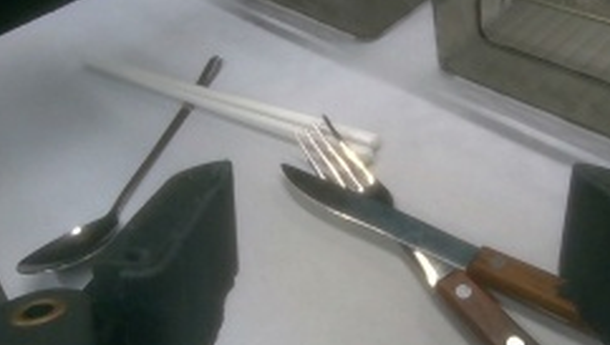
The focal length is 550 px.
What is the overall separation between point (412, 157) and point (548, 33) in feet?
0.378

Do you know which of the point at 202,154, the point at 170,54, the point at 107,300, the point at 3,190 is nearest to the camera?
the point at 107,300

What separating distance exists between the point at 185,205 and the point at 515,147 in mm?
208

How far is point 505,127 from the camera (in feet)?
0.871

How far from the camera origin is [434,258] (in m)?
0.218

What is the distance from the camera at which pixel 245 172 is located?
288mm

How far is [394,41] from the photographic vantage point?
1.111 ft

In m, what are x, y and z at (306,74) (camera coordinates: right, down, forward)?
(0.002, -0.060, 0.336)

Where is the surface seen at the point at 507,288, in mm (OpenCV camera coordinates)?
(75, 43, 197)

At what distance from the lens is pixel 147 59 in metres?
0.393

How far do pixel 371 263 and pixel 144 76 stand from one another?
0.223 m

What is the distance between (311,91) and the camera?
0.323m

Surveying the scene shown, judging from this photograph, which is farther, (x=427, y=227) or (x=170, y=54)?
(x=170, y=54)

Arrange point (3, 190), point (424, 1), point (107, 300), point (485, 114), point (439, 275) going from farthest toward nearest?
point (424, 1) → point (3, 190) → point (485, 114) → point (439, 275) → point (107, 300)

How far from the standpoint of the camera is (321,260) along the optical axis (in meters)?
0.237

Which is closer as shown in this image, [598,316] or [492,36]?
[598,316]

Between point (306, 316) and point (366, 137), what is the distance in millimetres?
100

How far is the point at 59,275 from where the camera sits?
10.57 inches

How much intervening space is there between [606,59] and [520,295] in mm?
152

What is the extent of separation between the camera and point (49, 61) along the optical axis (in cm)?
42.2

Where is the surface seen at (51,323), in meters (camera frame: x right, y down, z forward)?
(-0.028, 0.017, 0.064)

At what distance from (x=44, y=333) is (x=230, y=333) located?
6.61 inches

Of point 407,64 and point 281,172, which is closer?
point 281,172
